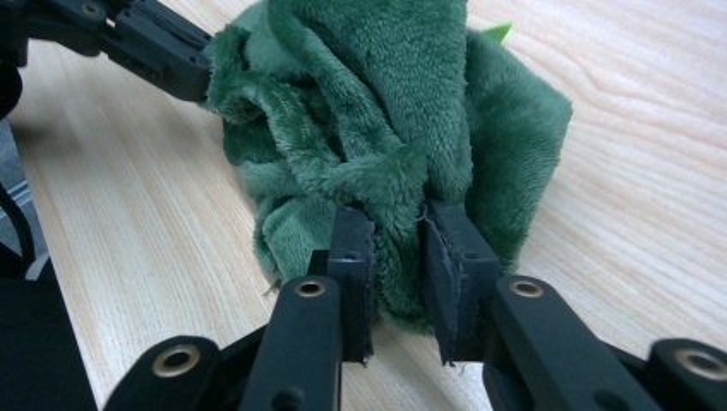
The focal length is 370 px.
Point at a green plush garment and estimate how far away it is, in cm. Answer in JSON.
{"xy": [383, 108], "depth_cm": 10.4}
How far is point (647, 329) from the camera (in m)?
0.12
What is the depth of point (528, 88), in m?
0.12
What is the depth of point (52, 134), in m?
0.23
